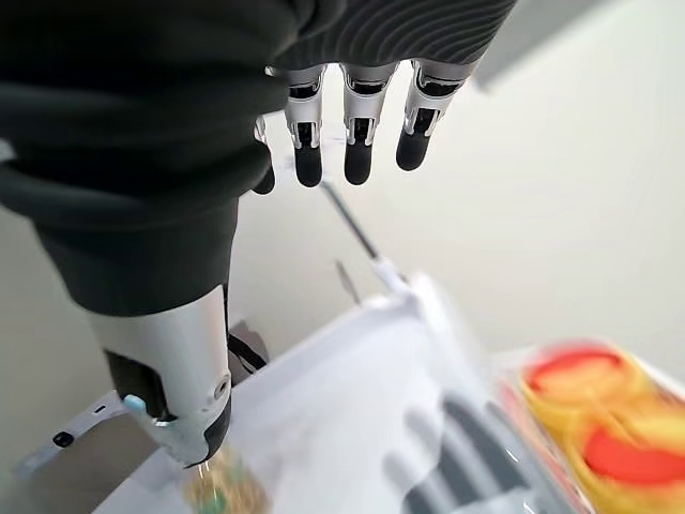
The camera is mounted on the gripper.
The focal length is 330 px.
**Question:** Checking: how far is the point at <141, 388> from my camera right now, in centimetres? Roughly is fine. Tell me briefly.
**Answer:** The z-distance from the camera to the point at <141, 388> is 7 cm.

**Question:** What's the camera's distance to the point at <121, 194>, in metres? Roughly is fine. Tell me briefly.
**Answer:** Along the camera's viewing axis, the point at <121, 194> is 0.05 m out.

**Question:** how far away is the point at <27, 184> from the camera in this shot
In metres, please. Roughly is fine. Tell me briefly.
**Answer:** The range from the camera to the point at <27, 184> is 0.04 m.

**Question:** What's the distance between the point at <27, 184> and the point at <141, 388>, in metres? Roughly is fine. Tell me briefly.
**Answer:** Between the point at <27, 184> and the point at <141, 388>, the distance is 0.04 m.

